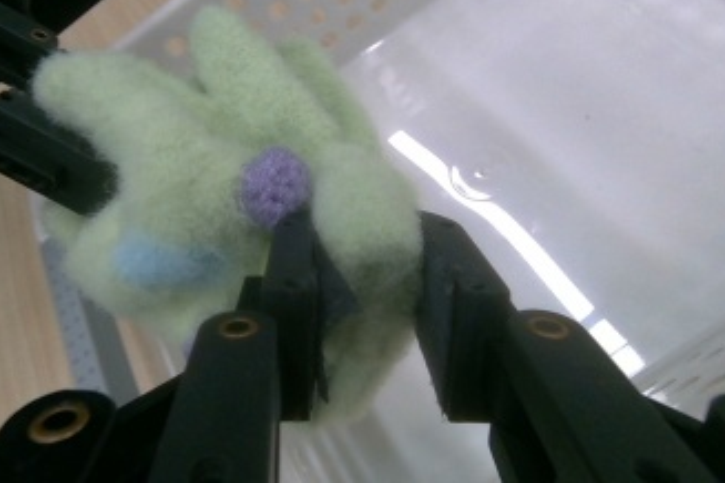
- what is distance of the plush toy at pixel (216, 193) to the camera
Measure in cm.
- 8.7 centimeters
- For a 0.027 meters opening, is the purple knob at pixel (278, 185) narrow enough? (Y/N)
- Y
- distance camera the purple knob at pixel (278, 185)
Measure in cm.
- 8.7 centimeters
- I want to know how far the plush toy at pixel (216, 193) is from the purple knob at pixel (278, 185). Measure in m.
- 0.011 meters
